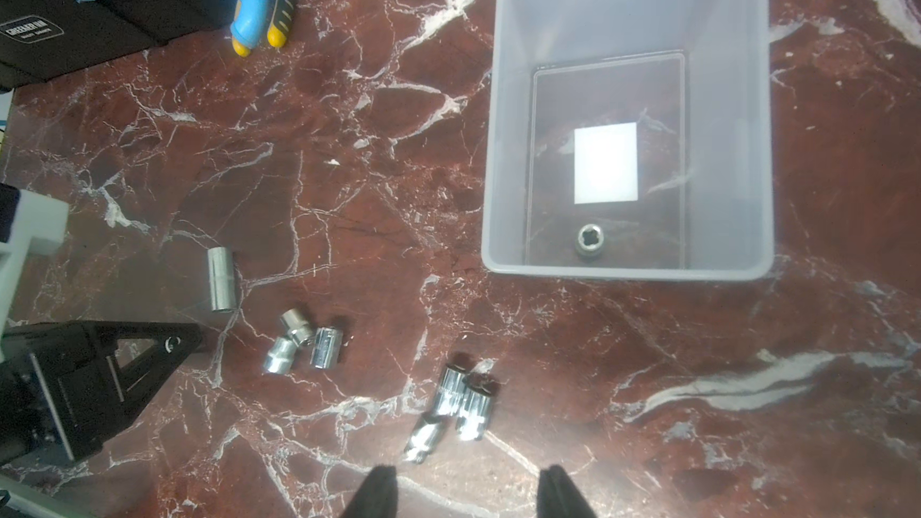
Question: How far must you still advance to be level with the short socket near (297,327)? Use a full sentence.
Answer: The approach depth from the fingertips to the short socket near (297,327) is about 0.153 m.

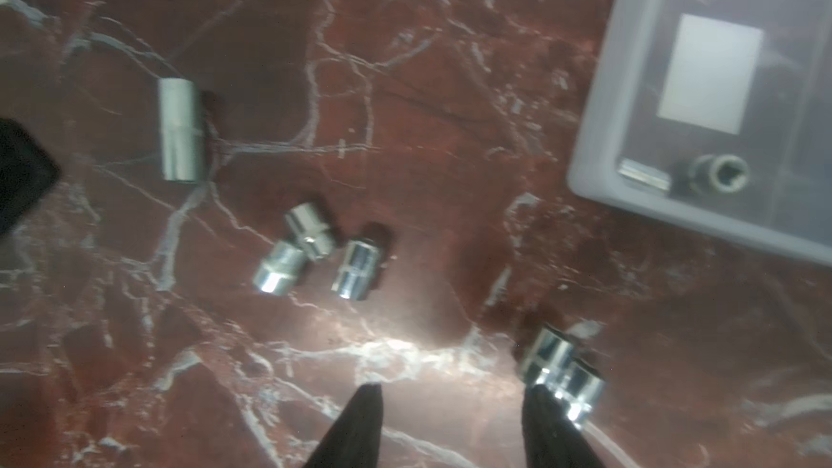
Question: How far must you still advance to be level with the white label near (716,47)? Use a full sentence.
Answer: The approach depth from the fingertips to the white label near (716,47) is about 0.102 m.

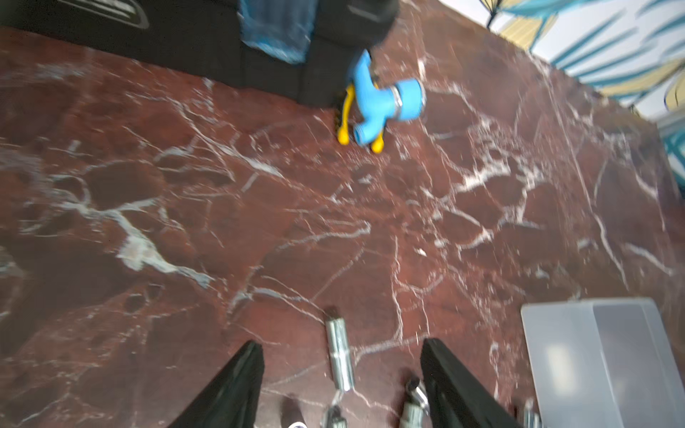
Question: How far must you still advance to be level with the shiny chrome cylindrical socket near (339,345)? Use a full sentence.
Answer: The approach depth from the fingertips to the shiny chrome cylindrical socket near (339,345) is about 0.064 m.

